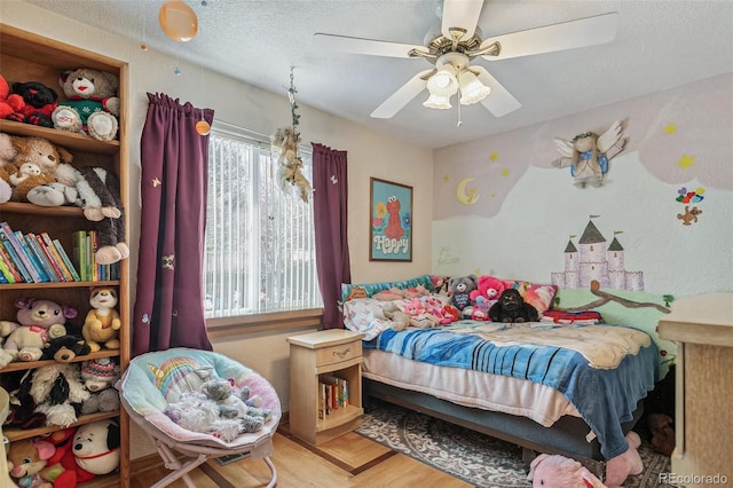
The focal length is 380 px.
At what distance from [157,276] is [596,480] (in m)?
2.50

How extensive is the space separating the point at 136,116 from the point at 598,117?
3.42 meters

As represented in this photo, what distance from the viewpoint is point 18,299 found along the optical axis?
1830mm

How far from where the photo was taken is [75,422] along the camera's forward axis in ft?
5.70

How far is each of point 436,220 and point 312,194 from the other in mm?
1728

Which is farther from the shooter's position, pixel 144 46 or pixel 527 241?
pixel 527 241

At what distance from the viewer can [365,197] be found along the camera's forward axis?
3.59 meters

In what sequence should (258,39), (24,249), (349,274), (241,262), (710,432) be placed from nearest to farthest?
1. (710,432)
2. (24,249)
3. (258,39)
4. (241,262)
5. (349,274)

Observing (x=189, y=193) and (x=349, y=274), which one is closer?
(x=189, y=193)

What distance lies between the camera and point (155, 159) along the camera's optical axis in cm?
219

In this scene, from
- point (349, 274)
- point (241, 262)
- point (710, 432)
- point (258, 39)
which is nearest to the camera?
point (710, 432)

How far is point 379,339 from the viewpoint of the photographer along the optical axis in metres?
2.80

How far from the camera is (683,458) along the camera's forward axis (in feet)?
1.53

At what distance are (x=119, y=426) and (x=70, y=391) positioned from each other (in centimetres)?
30

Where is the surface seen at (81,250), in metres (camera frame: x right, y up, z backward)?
(-1.39, -0.03, -1.86)

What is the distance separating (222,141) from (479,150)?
8.30 feet

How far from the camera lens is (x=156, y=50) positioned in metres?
2.30

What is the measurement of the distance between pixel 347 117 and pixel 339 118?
0.24 ft

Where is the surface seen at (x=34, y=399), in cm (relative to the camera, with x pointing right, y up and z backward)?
(-149, -70, -172)

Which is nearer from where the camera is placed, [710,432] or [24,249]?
[710,432]

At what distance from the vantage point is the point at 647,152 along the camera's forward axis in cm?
293

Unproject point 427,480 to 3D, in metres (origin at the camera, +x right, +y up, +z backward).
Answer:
(0.33, -1.29, -2.07)

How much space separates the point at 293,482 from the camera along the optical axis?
2.04 metres
